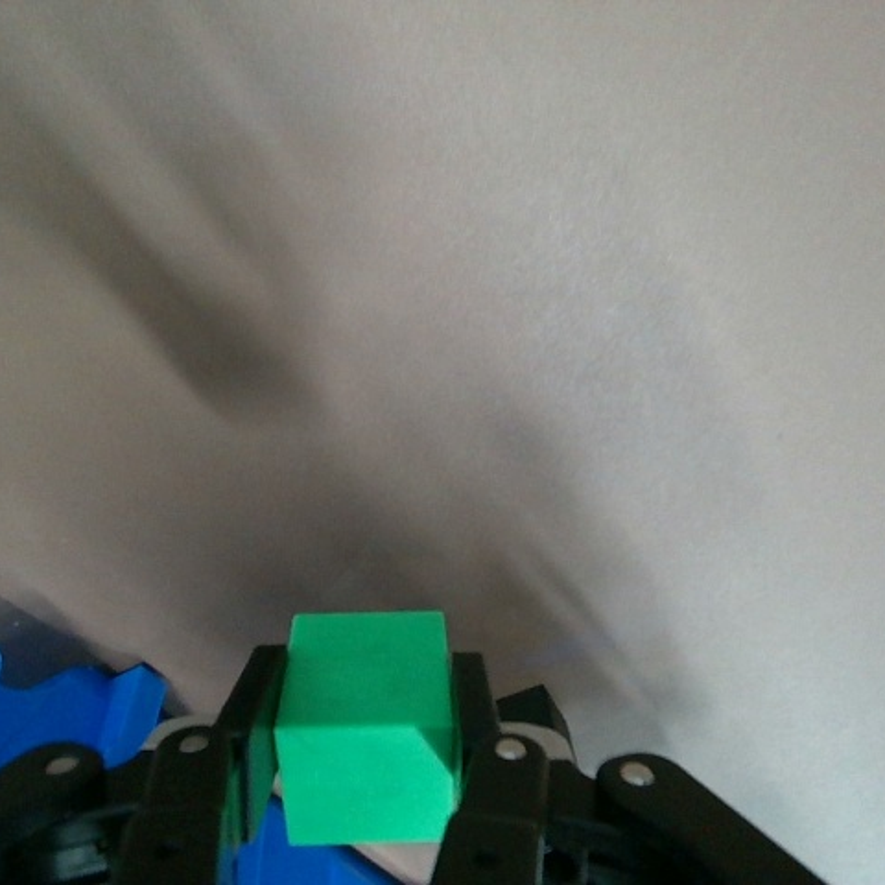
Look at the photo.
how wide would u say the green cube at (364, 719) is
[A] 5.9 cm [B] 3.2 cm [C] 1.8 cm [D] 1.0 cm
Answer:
[B]
